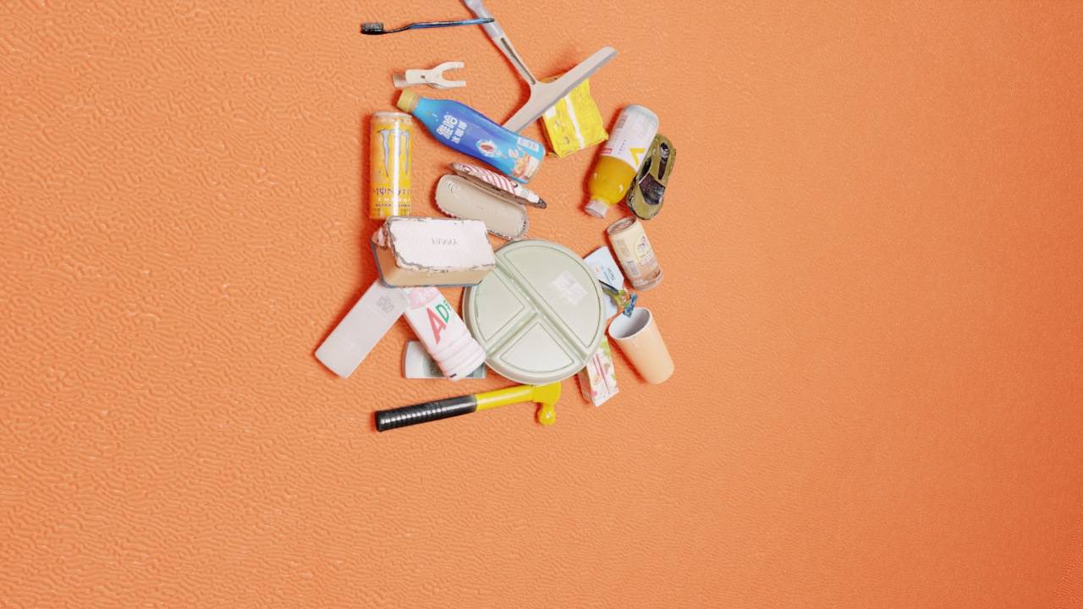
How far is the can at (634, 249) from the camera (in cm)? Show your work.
Edge pixels: (620, 219), (650, 289)
Physical size ≈ 12.6 cm
Apparent size = √((650 − 620)² + (289 − 219)²) = 76 px
Focal length ≈ 780 px
Depth = focal length × physical size / apparent size = 780 × 12.6 / 76 = 129.3 cm
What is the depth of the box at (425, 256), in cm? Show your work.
Edge pixels: (372, 251), (493, 251)
Physical size ≈ 17.0 cm
Apparent size = 493 − 372 = 121 px
Depth = focal length × physical size / apparent size = 780 × 17.0 / 121 = 109.6 cm
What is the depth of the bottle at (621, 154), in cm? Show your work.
Edge pixels: (645, 107), (591, 215)
Physical size ≈ 19.6 cm
Apparent size = √((645 − 591)² + (215 − 107)²) = 121 px
Depth = focal length × physical size / apparent size = 780 × 19.6 / 121 = 126.3 cm
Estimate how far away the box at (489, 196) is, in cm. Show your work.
Edge pixels: (437, 183), (528, 221)
Physical size ≈ 14.6 cm
Apparent size = √((528 − 437)² + (221 − 183)²) = 99 px
Depth = focal length × physical size / apparent size = 780 × 14.6 / 99 = 115.0 cm
